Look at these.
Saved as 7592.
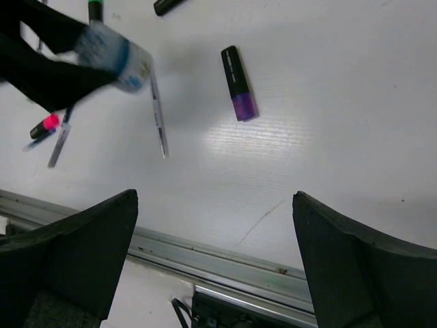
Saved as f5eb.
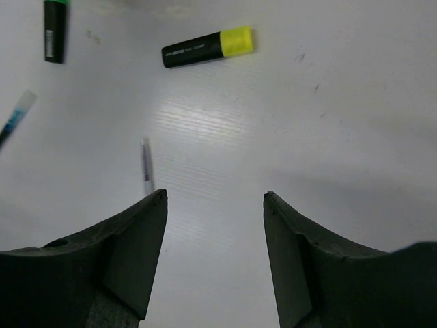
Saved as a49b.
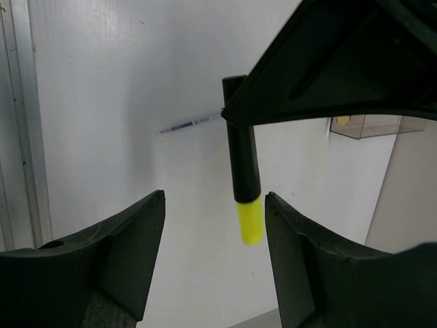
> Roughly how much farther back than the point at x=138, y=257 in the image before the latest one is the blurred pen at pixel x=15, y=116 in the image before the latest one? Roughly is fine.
0.27 metres
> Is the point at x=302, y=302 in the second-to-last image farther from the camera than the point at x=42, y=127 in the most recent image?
no
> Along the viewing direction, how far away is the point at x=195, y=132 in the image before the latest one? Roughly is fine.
0.32 metres
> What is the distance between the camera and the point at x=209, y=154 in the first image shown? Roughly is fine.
0.41 metres
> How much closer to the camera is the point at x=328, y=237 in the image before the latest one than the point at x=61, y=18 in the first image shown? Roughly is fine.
0.22 metres
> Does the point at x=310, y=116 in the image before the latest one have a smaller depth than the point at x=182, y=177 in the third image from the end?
yes
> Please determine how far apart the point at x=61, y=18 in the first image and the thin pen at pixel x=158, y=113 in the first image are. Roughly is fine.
0.18 metres
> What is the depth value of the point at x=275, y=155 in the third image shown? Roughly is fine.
0.47 metres
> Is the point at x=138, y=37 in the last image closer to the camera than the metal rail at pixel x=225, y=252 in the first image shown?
yes
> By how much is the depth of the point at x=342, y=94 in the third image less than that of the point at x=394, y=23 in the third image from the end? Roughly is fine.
0.16 metres
